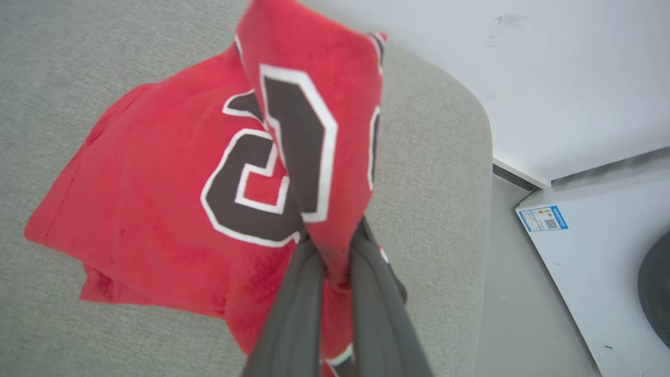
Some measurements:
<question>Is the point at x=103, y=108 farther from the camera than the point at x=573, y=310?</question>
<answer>No.</answer>
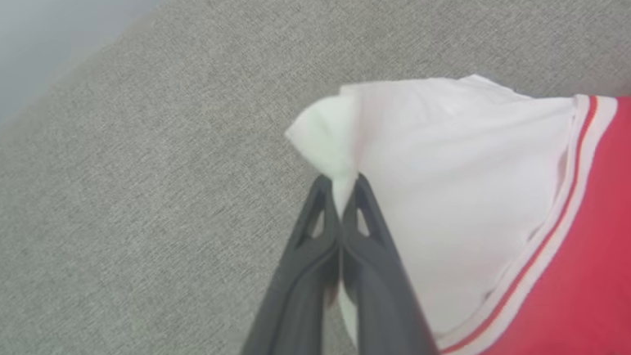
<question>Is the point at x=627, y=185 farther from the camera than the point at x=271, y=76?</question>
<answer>No.</answer>
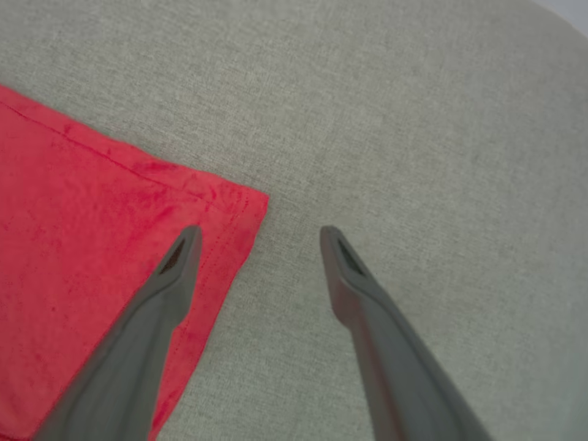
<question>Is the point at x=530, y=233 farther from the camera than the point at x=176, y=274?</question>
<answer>Yes.</answer>
